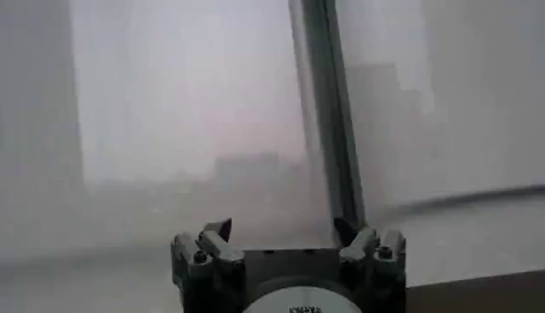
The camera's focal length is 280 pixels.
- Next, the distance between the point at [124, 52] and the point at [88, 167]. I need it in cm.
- 34.5 centimeters
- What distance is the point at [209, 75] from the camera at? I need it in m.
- 0.804 meters
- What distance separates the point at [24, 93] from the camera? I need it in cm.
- 79.0 centimeters
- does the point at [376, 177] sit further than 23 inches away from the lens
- yes
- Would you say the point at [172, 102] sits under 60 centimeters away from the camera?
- no
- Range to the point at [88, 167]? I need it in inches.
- 31.1 inches
